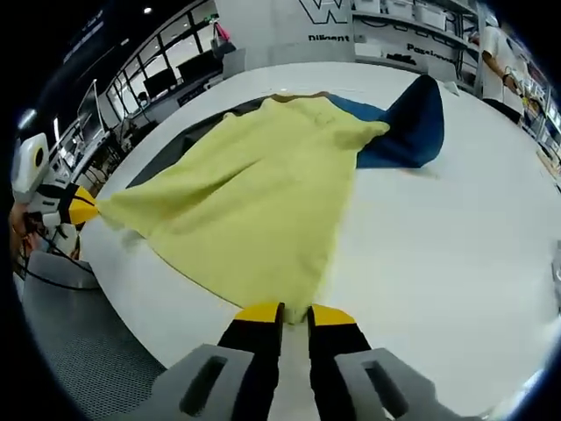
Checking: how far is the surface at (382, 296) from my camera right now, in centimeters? 11.4 centimeters
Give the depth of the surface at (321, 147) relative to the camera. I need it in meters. 0.213 meters
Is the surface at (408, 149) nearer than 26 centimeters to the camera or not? yes
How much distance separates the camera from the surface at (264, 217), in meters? 0.168 meters
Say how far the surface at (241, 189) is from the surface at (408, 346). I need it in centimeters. 21.1 centimeters
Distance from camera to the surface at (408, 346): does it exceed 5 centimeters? yes
